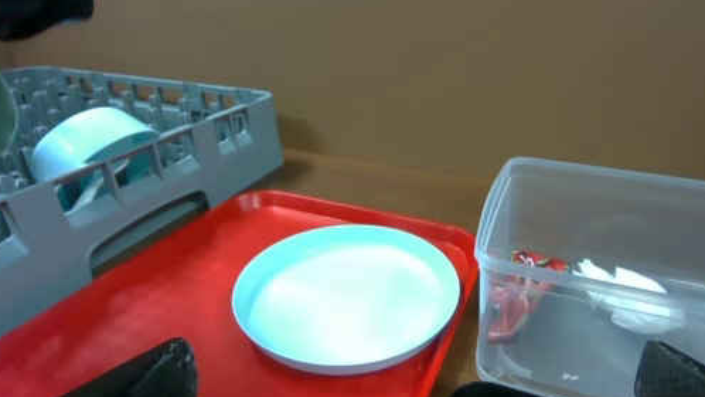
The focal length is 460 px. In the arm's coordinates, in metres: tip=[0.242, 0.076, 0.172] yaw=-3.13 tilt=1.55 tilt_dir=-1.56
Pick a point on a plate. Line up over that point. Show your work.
Plate: at (346, 294)
Going straight down, the gripper lands: below the picture
Offset right in the picture ≈ -0.056 m
Offset up in the picture ≈ 0.248 m
Picture right, in the arm's axes = (cos(yaw), sin(yaw)) = (cos(-3.13), sin(-3.13)) = (-1.000, -0.012)
Picture up, in the arm's axes = (-sin(yaw), cos(yaw)) = (0.012, -1.000)
Move = offset right · picture right + offset up · picture up = -0.056 · (-1.000, -0.012) + 0.248 · (0.012, -1.000) = (0.059, -0.247) m
New position = tip + move = (0.242, 0.076) + (0.059, -0.247) = (0.301, -0.171) m
Distance to move = √(0.059² + (-0.247)²) = 0.254 m
Lined up to begin with (within 0.02 m)? 0.254 ≥ 0.02, so no
